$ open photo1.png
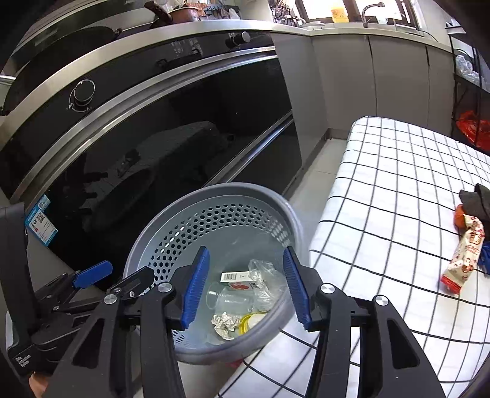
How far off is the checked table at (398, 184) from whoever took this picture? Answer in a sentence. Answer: The picture puts the checked table at (398, 184) at a depth of 0.223 m.
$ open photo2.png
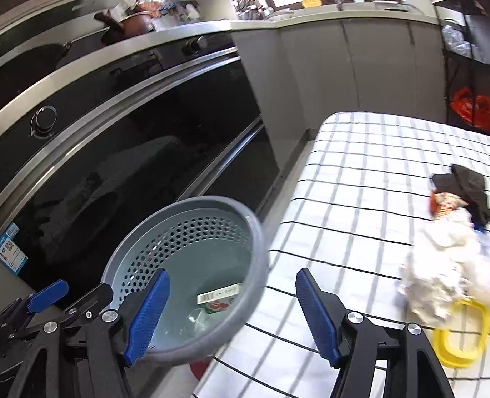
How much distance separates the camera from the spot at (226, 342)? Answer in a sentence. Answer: The z-distance from the camera to the spot at (226, 342) is 0.184 m.
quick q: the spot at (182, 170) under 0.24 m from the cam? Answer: no
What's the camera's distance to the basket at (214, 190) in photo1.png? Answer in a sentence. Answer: From where the picture was taken, the basket at (214, 190) in photo1.png is about 0.315 m away.
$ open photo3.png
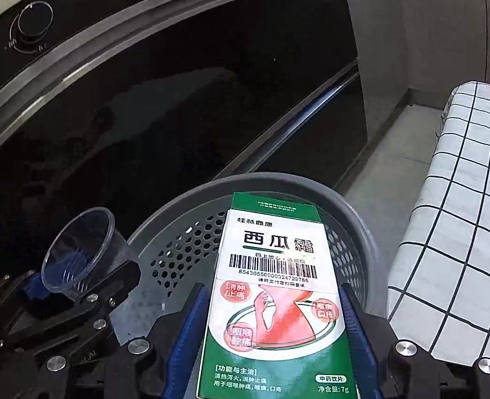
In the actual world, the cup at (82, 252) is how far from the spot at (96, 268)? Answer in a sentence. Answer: The real-world distance between the cup at (82, 252) and the spot at (96, 268) is approximately 0.060 m.
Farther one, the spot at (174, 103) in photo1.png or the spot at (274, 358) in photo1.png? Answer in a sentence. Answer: Of the spot at (174, 103) in photo1.png and the spot at (274, 358) in photo1.png, the one with the larger depth is the spot at (174, 103) in photo1.png.
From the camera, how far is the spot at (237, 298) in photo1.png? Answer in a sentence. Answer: The depth of the spot at (237, 298) in photo1.png is 0.409 m.
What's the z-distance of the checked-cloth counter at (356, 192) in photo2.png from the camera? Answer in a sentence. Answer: The z-distance from the camera to the checked-cloth counter at (356, 192) in photo2.png is 0.290 m.
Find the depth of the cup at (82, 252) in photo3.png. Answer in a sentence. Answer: The cup at (82, 252) in photo3.png is at a depth of 0.194 m.
